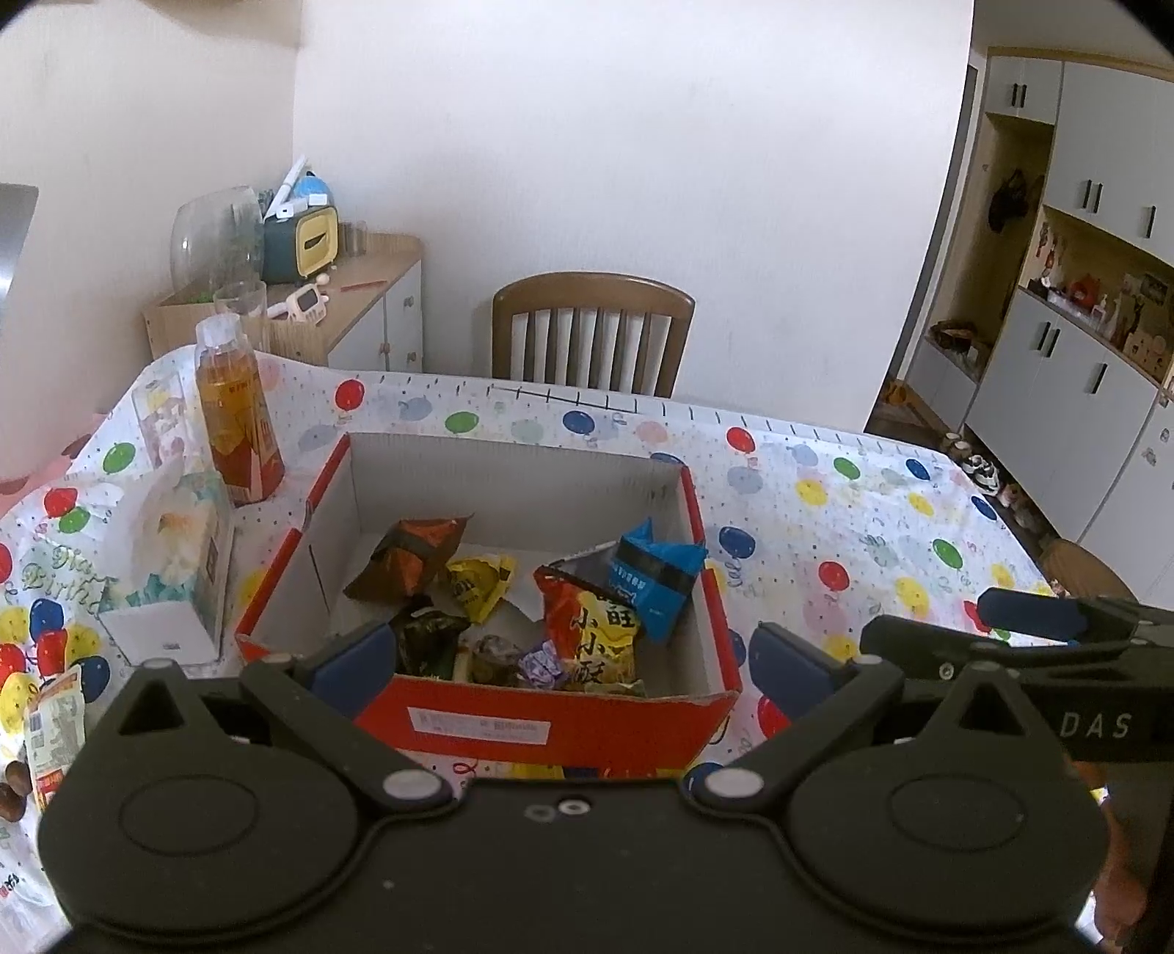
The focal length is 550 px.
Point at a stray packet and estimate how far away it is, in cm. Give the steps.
Pixel: (478, 581)
Edge pixels: (453, 593), (509, 586)
Apparent size = √((509 - 453)² + (593 - 586)²) = 56 px
Actual size ≈ 4.3 cm
Distance from the camera = focal length · actual size / apparent size = 550 · 4.3 / 56 = 42.2 cm
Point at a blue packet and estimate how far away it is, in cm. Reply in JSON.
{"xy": [654, 574], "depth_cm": 35.0}
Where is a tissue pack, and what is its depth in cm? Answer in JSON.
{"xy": [169, 610], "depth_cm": 28.7}
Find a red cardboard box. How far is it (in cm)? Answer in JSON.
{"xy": [540, 505], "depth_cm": 44.4}
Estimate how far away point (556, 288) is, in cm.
103.8
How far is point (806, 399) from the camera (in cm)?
139.5
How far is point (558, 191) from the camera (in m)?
1.07
